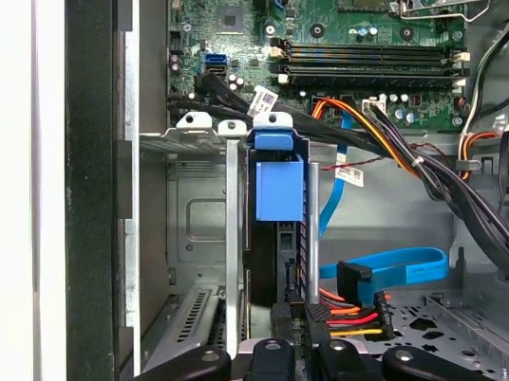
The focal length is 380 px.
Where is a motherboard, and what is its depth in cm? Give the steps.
Pixel: (300, 22)
Edges: (169, 37), (464, 37)
Size in the image = 464 - 169 = 295 px
Actual size ≈ 24.4 cm
Distance from the camera = focal length × actual size / size in the image = 380 × 24.4 / 295 = 31.4 cm
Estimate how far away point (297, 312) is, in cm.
15.9
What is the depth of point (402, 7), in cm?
31.0
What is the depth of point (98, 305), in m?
0.147
